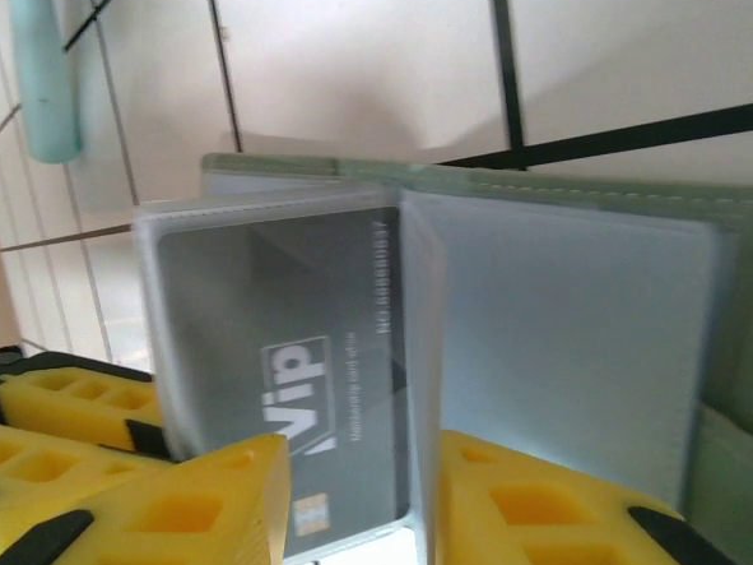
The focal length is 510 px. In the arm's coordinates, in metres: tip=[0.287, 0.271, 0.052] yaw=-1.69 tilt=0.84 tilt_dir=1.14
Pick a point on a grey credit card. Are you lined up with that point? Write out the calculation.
Grey credit card: at (294, 330)
Where the gripper would land, going straight down: (460, 397)
Offset right in the picture ≈ -0.014 m
Offset up in the picture ≈ 0.023 m
Picture right, in the arm's axes = (cos(yaw), sin(yaw)) = (cos(-1.69), sin(-1.69)) = (-0.119, -0.993)
Picture up, in the arm's axes = (-sin(yaw), cos(yaw)) = (0.993, -0.119)
Move = offset right × picture right + offset up × picture up = -0.014 × (-0.119, -0.993) + 0.023 × (0.993, -0.119) = (0.025, 0.011) m
New position = tip + move = (0.287, 0.271) + (0.025, 0.011) = (0.312, 0.282) m
Length of the move = √(0.025² + 0.011²) = 0.027 m
Lined up (within 0.02 m)? 0.027 ≥ 0.02, so no
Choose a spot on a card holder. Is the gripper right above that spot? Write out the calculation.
Card holder: at (575, 316)
Where the gripper would land, going straight down: (460, 397)
Offset right in the picture ≈ 0.025 m
Offset up in the picture ≈ 0.025 m
Picture right, in the arm's axes = (cos(yaw), sin(yaw)) = (cos(-1.69), sin(-1.69)) = (-0.119, -0.993)
Picture up, in the arm's axes = (-sin(yaw), cos(yaw)) = (0.993, -0.119)
Move = offset right × picture right + offset up × picture up = 0.025 × (-0.119, -0.993) + 0.025 × (0.993, -0.119) = (0.022, -0.028) m
New position = tip + move = (0.287, 0.271) + (0.022, -0.028) = (0.309, 0.243) m
Length of the move = √(0.022² + (-0.028)²) = 0.036 m
Lined up (within 0.02 m)? 0.036 ≥ 0.02, so no
